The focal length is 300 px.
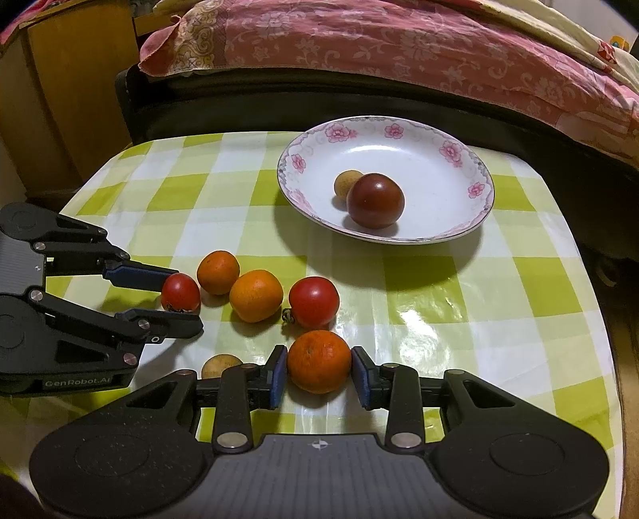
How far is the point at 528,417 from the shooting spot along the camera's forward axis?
5.5cm

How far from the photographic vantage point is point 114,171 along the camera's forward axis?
296mm

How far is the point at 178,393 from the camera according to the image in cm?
7.3

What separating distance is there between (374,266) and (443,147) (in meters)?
0.155

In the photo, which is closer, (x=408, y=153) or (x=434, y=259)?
(x=434, y=259)

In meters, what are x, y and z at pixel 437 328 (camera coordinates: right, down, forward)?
(0.073, 0.030, 0.176)

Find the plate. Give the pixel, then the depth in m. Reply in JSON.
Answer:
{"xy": [475, 218], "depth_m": 0.187}

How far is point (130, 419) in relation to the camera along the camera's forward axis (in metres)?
0.055

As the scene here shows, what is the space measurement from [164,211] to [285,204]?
119 millimetres

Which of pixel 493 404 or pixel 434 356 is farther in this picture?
pixel 434 356

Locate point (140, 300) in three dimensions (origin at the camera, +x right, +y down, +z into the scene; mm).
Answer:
(-138, 14, 193)

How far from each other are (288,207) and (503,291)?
0.185 m

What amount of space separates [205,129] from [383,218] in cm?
28.6

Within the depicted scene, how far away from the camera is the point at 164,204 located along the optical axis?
0.255 meters

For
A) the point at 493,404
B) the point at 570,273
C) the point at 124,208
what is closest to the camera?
the point at 493,404

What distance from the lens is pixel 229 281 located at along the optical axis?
0.615 feet

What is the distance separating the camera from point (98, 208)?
0.845ft

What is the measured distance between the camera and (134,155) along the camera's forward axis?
1.018 feet
